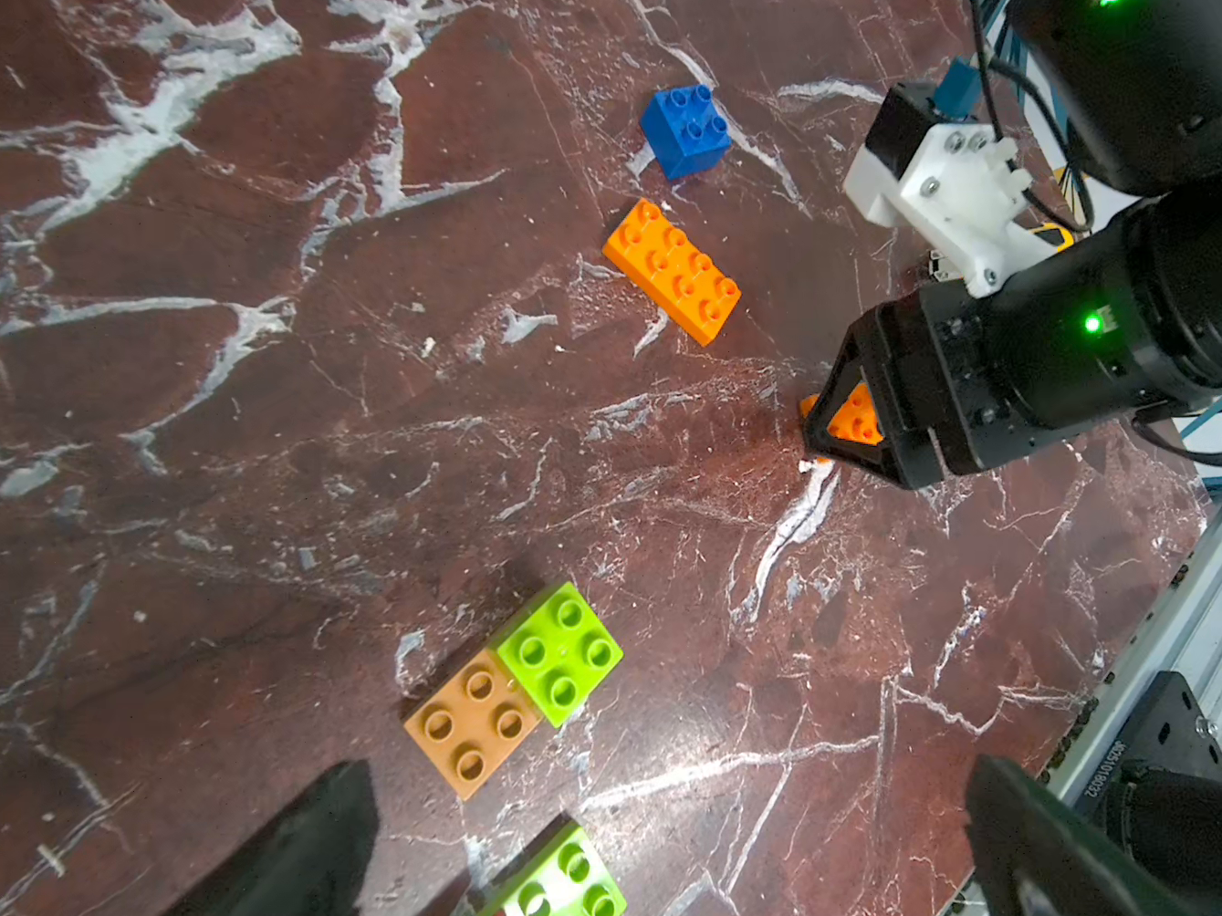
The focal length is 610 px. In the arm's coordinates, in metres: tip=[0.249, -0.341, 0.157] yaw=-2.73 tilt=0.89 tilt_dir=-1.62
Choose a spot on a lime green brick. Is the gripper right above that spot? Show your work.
Lime green brick: pixel (563, 655)
Going straight down, the gripper lands at: (482, 707)
Gap right in the picture ≈ 0.020 m
Gap up in the picture ≈ 0.016 m
Picture right, in the arm's axes = (cos(yaw), sin(yaw)) = (cos(-2.73), sin(-2.73)) = (-0.916, -0.400)
Picture up, in the arm's axes = (-sin(yaw), cos(yaw)) = (0.400, -0.916)
Move = gap right · picture right + gap up · picture up = 0.020 · (-0.916, -0.400) + 0.016 · (0.400, -0.916) = (-0.012, -0.023) m
New position = tip + move = (0.249, -0.341) + (-0.012, -0.023) = (0.237, -0.364) m
Length of the move = √((-0.012)² + (-0.023)²) = 0.026 m
Lined up (within 0.02 m)? 0.026 ≥ 0.02, so no
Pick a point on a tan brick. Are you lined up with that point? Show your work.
Tan brick: pixel (472, 723)
Going straight down, the gripper lands at: (482, 707)
Gap right in the picture ≈ -0.003 m
Gap up in the picture ≈ -0.004 m
Picture right, in the arm's axes = (cos(yaw), sin(yaw)) = (cos(-2.73), sin(-2.73)) = (-0.916, -0.400)
Picture up, in the arm's axes = (-sin(yaw), cos(yaw)) = (0.400, -0.916)
Move = gap right · picture right + gap up · picture up = -0.003 · (-0.916, -0.400) + (-0.004) · (0.400, -0.916) = (0.001, 0.005) m
New position = tip + move = (0.249, -0.341) + (0.001, 0.005) = (0.250, -0.336) m
Length of the move = √(0.001² + 0.005²) = 0.005 m
Lined up (within 0.02 m)? 0.005 < 0.02, so yes
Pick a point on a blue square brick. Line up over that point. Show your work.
Blue square brick: pixel (686, 130)
Going straight down, the gripper lands at: (482, 707)
Gap right in the picture ≈ 0.071 m
Gap up in the picture ≈ 0.234 m
Picture right, in the arm's axes = (cos(yaw), sin(yaw)) = (cos(-2.73), sin(-2.73)) = (-0.916, -0.400)
Picture up, in the arm's axes = (-sin(yaw), cos(yaw)) = (0.400, -0.916)
Move = gap right · picture right + gap up · picture up = 0.071 · (-0.916, -0.400) + 0.234 · (0.400, -0.916) = (0.029, -0.243) m
New position = tip + move = (0.249, -0.341) + (0.029, -0.243) = (0.278, -0.584) m
Length of the move = √(0.029² + (-0.243)²) = 0.245 m
Lined up before moving (within 0.02 m)? 0.245 ≥ 0.02, so no
